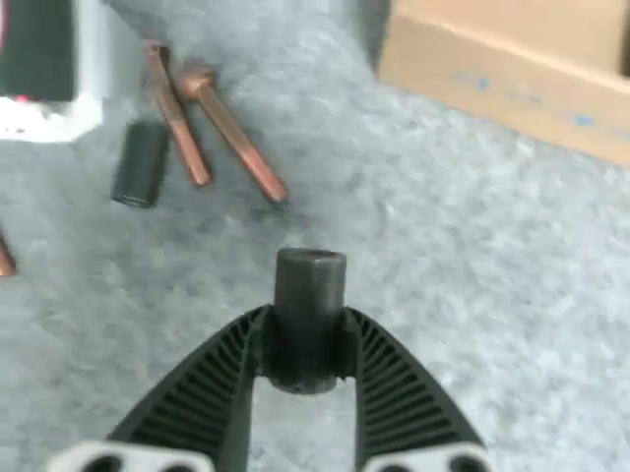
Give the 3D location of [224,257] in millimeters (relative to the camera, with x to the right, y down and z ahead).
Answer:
(-45, 9, 196)

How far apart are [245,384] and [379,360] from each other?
0.103ft

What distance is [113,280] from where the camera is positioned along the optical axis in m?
0.193

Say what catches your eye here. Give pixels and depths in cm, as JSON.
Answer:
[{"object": "dark sleeve", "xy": [310, 280], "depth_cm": 11.6}]

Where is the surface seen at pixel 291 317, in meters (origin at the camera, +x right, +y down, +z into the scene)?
(-0.009, 0.021, 0.117)

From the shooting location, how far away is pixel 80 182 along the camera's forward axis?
202mm

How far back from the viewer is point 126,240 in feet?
0.646

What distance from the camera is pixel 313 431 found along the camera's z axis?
18.2 cm

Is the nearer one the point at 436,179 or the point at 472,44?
the point at 472,44

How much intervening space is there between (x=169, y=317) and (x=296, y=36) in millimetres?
145

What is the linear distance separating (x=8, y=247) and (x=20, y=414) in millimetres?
71

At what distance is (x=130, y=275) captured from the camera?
0.636 ft

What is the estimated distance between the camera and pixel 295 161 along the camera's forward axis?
0.205 metres

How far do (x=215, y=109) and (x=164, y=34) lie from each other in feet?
0.174

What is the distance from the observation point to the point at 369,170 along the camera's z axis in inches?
8.07

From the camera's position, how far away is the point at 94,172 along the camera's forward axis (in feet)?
0.666

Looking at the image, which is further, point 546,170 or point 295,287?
point 546,170

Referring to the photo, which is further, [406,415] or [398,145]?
[398,145]
